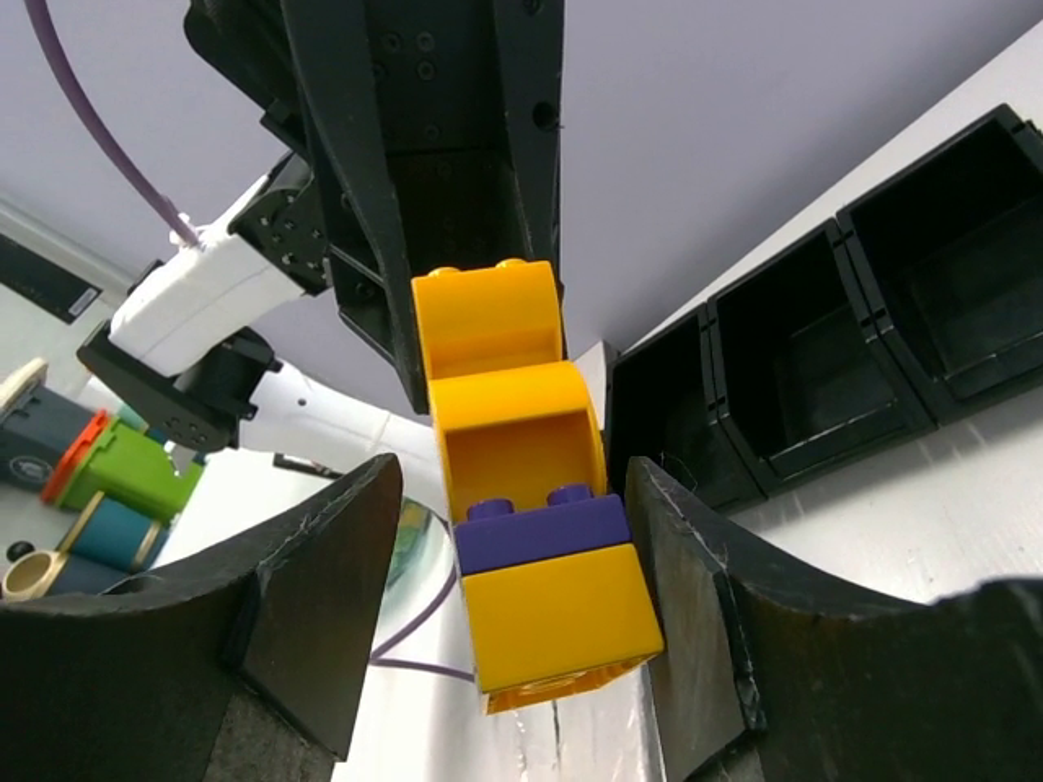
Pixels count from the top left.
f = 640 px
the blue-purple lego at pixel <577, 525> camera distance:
12 cm
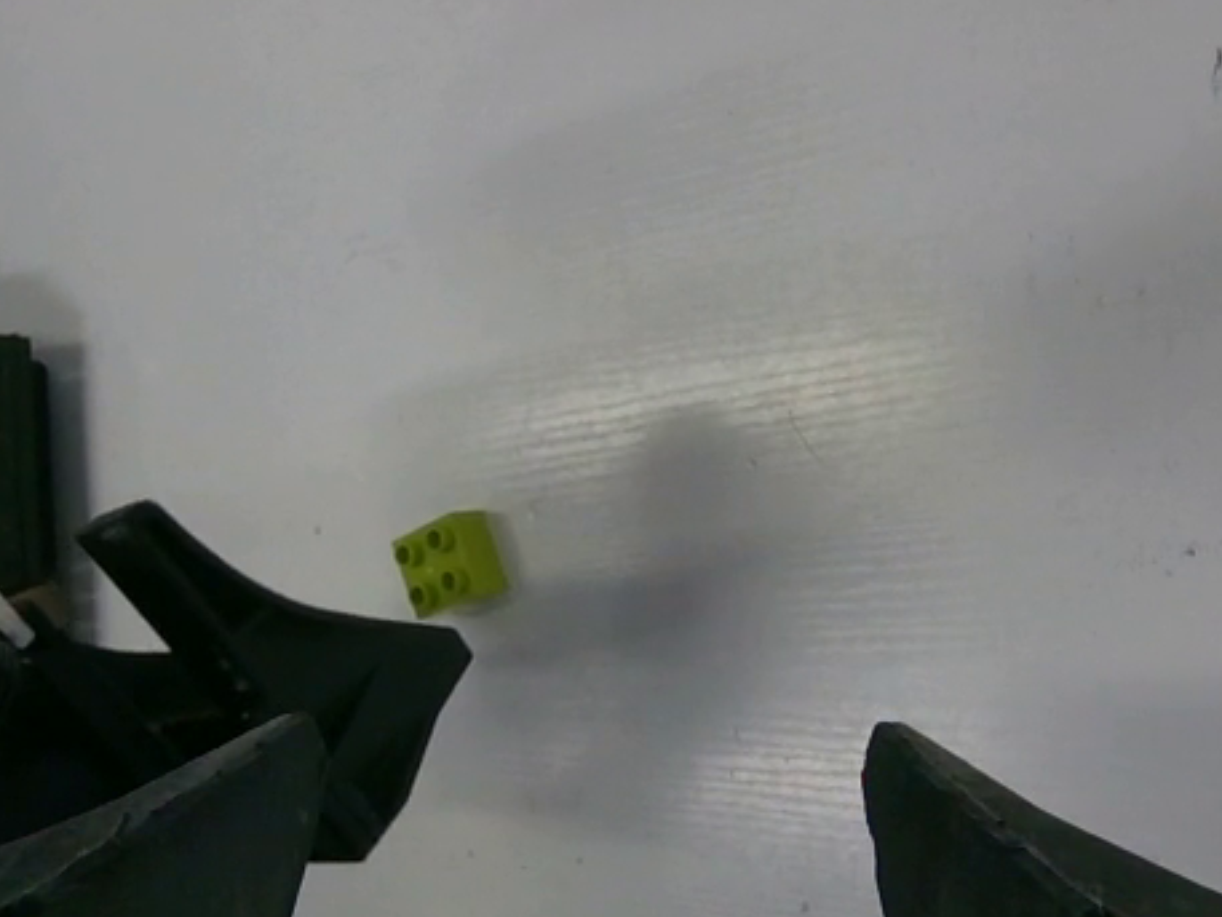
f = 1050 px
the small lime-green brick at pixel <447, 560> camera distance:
38 cm
